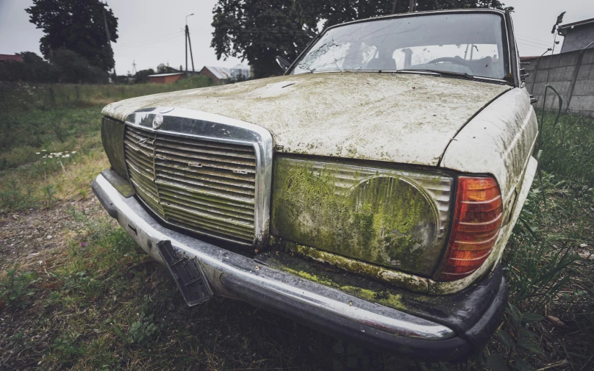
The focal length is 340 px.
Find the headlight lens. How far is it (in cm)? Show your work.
Position in the image: (363, 211)
Edge pixels: (272, 195), (447, 227)
Size in the image = √((447 − 272)² + (227 − 195)²) = 178 px
Physical size ≈ 41.4 cm
Depth = focal length × physical size / size in the image = 340 × 41.4 / 178 = 79.1 cm
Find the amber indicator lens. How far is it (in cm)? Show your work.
Position in the image: (473, 226)
Edge pixels: (459, 278), (486, 177)
Size in the image = √((486 − 459)² + (278 − 177)²) = 105 px
Physical size ≈ 22.4 cm
Depth = focal length × physical size / size in the image = 340 × 22.4 / 105 = 72.5 cm
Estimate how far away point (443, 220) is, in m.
0.73
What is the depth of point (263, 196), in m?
0.89
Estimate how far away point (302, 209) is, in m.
0.87
